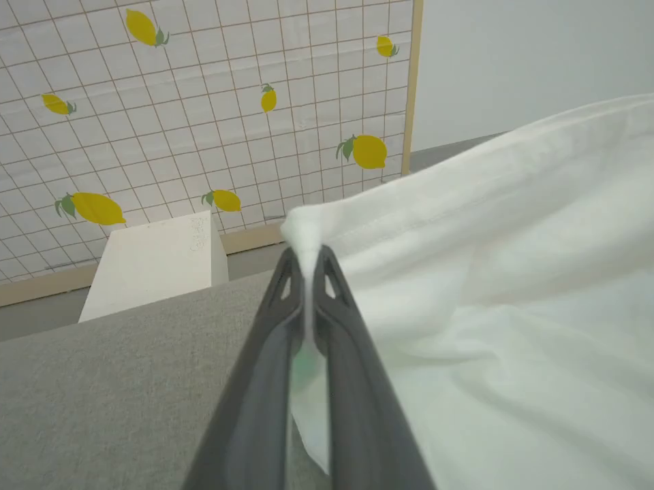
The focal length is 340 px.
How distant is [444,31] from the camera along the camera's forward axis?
775 mm

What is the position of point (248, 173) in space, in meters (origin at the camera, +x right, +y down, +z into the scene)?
(-0.162, -0.147, 0.675)

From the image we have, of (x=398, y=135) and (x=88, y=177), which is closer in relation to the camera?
(x=88, y=177)

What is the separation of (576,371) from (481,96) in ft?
2.991

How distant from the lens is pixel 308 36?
55.1 centimetres

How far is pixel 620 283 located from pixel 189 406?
0.268 metres

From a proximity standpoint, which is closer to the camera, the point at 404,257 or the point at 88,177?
the point at 404,257

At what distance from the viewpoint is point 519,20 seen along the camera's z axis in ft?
2.681

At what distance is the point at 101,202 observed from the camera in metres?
0.619

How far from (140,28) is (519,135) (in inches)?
22.08

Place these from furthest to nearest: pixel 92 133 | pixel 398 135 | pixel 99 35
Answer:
pixel 398 135, pixel 92 133, pixel 99 35

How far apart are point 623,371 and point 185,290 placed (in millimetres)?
521

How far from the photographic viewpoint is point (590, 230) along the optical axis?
199 millimetres

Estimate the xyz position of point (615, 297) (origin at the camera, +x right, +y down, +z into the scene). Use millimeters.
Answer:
(175, 32, 215)

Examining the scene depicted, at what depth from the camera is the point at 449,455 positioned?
16.1 cm

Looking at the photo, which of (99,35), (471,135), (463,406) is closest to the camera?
(463,406)

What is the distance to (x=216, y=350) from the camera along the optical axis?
208 mm

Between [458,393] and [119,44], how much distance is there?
62.0 centimetres

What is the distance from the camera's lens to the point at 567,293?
0.700 ft

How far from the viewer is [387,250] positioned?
0.486 feet

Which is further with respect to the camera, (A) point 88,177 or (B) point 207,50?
(A) point 88,177

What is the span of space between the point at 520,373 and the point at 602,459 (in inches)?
1.82

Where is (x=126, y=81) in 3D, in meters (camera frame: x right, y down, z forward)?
(-0.326, -0.268, 0.506)
